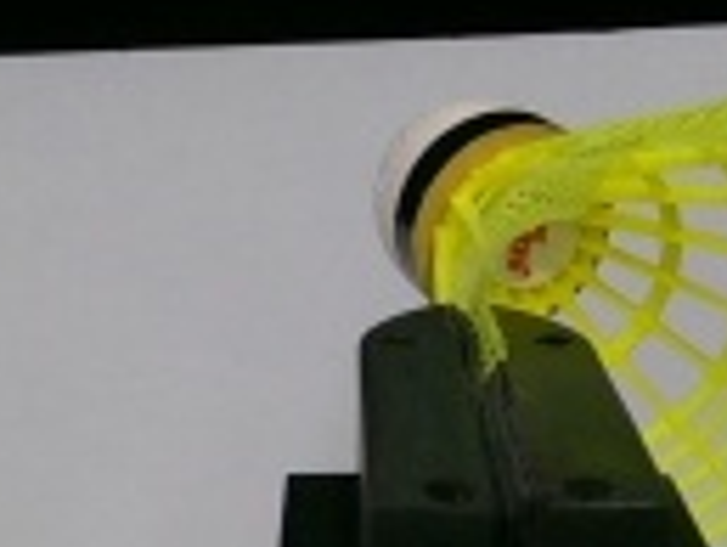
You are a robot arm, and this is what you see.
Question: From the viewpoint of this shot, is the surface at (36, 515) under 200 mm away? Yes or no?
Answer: No.

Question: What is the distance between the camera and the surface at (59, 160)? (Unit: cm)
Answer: 41.9 cm.

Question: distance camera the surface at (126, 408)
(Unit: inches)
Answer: 12.6 in.

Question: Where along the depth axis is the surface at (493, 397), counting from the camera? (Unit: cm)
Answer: 10.3 cm.

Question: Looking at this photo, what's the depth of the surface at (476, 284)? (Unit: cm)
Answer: 12.7 cm.

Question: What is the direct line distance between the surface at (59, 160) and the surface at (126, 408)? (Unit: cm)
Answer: 13.0 cm.

